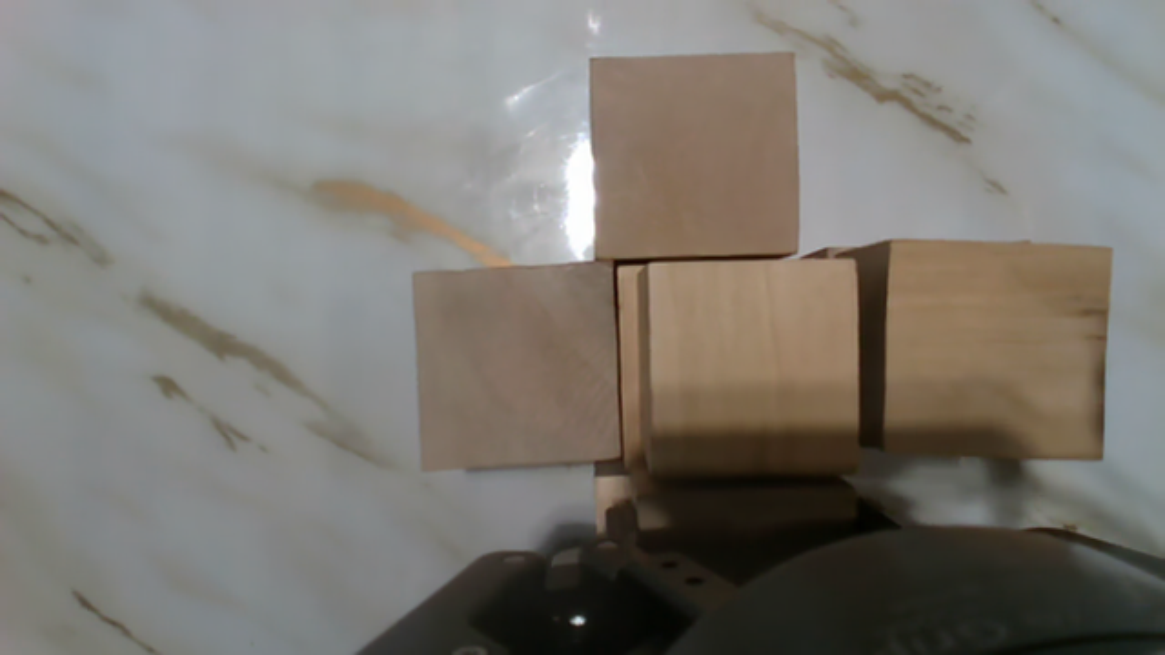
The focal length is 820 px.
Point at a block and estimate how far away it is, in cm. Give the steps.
Location: (694, 115)
Opposite edges: (594, 159), (796, 153)
Size in the image = √((796 − 594)² + (159 − 153)²) = 202 px
True size ≈ 5.7 cm
Distance from the camera = focal length × true size ÷ size in the image = 820 × 5.7 ÷ 202 = 23.1 cm
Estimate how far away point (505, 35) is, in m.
0.29
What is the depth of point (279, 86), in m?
0.30
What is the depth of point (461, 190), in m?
0.30
